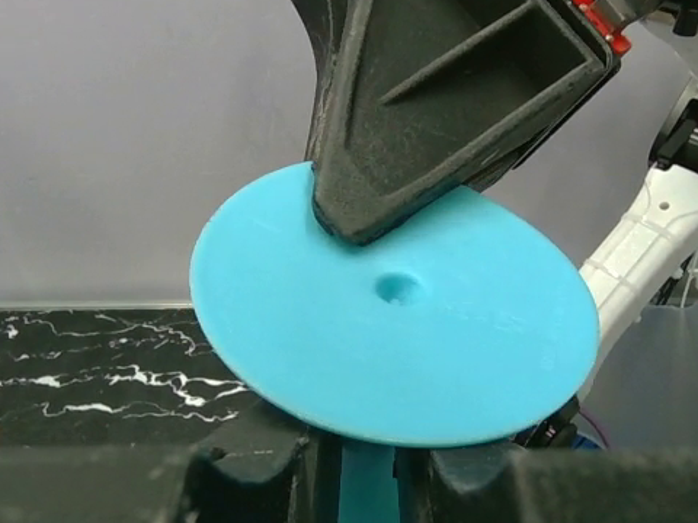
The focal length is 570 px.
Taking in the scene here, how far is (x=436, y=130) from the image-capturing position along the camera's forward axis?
12.6cm

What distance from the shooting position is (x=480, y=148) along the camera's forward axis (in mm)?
125

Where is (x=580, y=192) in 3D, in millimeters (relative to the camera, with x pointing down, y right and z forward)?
(-83, 278, 672)

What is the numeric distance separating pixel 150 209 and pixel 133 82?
149 mm

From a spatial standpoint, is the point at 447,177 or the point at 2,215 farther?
the point at 2,215

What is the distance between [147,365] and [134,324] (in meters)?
0.071

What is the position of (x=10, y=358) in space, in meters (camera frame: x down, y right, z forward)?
(0.106, -0.368, 0.629)

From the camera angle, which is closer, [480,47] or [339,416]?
[339,416]

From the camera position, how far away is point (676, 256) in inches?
16.56

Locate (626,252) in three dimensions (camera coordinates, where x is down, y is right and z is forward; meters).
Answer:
(-0.007, 0.213, 0.426)

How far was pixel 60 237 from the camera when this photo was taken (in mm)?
683

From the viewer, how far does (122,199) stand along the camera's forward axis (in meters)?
0.649

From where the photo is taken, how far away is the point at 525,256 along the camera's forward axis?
0.118 m

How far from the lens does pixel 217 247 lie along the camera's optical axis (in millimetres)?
103

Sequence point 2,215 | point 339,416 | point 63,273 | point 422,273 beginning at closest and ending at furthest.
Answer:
point 339,416 → point 422,273 → point 2,215 → point 63,273

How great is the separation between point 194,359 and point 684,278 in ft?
1.957

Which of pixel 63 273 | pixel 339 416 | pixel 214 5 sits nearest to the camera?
pixel 339 416

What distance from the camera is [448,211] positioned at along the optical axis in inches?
4.95

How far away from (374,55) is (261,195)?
4.4 centimetres

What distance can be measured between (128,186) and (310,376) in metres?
0.603

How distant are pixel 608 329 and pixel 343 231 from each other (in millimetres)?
362

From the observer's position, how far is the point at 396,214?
0.114 metres

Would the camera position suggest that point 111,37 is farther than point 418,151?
Yes
